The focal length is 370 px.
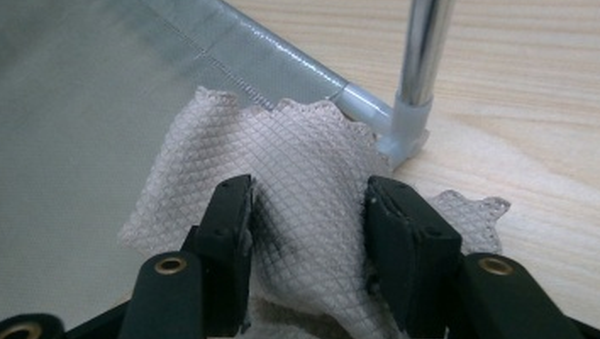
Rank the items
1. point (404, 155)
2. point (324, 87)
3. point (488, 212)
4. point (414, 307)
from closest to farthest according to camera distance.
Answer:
point (414, 307) < point (488, 212) < point (404, 155) < point (324, 87)

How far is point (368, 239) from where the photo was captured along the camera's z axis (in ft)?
0.309

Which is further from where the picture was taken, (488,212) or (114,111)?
(114,111)

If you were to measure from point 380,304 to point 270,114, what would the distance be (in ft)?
0.219

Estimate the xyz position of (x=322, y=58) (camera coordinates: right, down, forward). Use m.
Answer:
(0.010, -0.050, 0.170)

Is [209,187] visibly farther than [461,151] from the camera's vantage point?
No

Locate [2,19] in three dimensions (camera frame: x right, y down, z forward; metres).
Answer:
(-0.190, -0.096, 0.224)

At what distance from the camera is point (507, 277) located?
0.220 ft

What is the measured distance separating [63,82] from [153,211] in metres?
0.125

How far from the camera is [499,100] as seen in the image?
147mm

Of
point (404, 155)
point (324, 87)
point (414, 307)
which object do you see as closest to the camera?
point (414, 307)

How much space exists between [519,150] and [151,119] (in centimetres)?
15.0

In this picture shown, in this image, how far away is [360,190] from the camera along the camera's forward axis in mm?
100

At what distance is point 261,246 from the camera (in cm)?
9.4

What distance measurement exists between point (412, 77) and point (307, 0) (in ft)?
0.337

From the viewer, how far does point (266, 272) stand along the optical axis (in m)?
0.090

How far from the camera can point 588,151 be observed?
0.132 metres

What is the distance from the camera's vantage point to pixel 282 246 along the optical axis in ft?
0.298

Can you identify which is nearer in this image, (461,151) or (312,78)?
(461,151)

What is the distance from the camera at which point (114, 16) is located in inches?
8.18

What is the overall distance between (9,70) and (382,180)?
0.717ft

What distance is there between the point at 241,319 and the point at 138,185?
0.314ft

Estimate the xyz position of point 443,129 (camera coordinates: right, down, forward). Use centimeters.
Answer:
(5.4, -1.5, 14.4)
